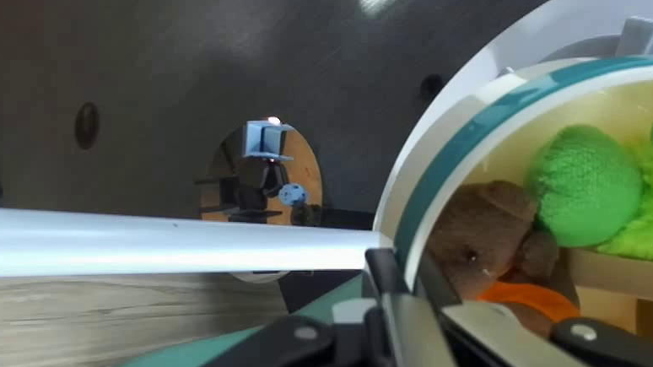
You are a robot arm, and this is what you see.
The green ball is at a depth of 17 centimetres.
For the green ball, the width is 3 centimetres.
